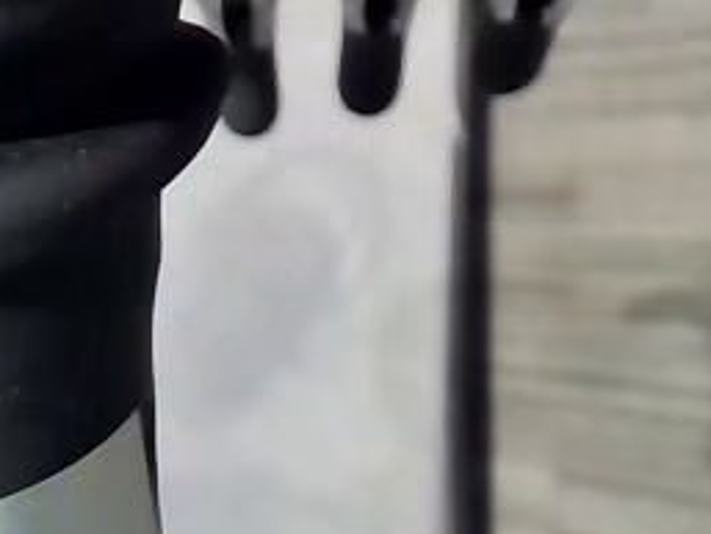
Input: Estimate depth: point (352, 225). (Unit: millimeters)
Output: 523
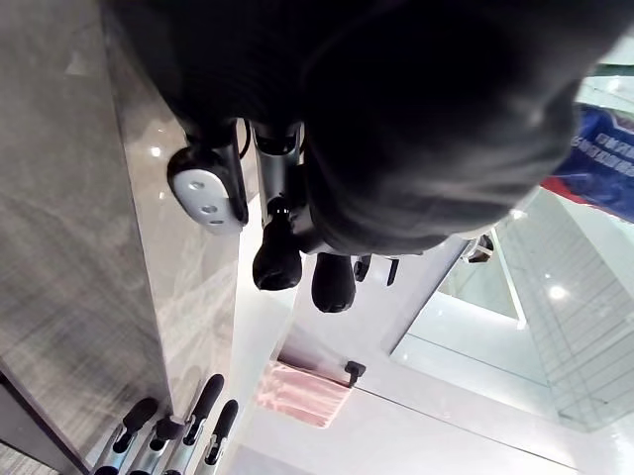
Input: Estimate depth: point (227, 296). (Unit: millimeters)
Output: 200
